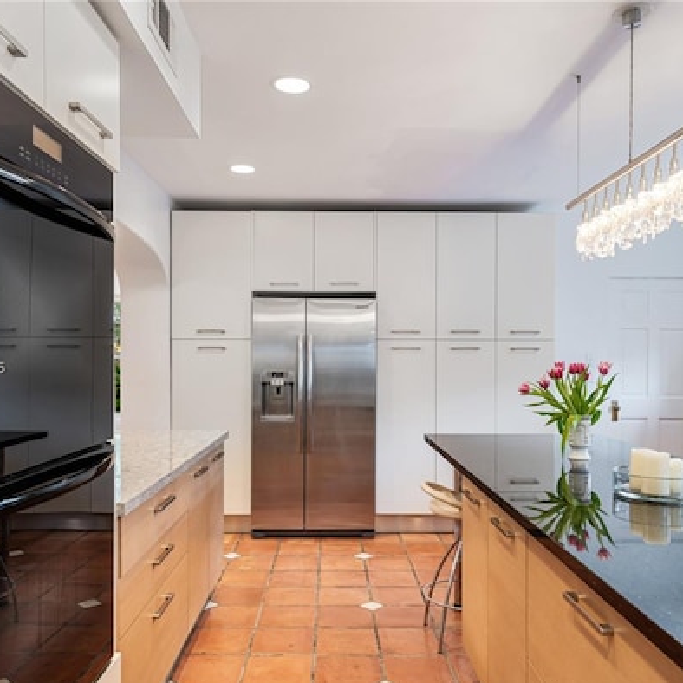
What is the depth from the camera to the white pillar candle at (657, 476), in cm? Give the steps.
Edges: (660, 452), (655, 495)
Physical size parallel to the image plane ≈ 11.8 cm
Size in the image = √((660 - 655)² + (495 - 452)²) = 43 px
Focal length ≈ 600 px
Depth = focal length · physical size / size in the image = 600 · 11.8 / 43 = 164.7 cm
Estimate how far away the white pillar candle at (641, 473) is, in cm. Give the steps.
Edges: (643, 447), (630, 489)
Physical size parallel to the image plane ≈ 12.1 cm
Size in the image = √((643 - 630)² + (489 - 447)²) = 44 px
Depth = focal length · physical size / size in the image = 600 · 12.1 / 44 = 165.0 cm
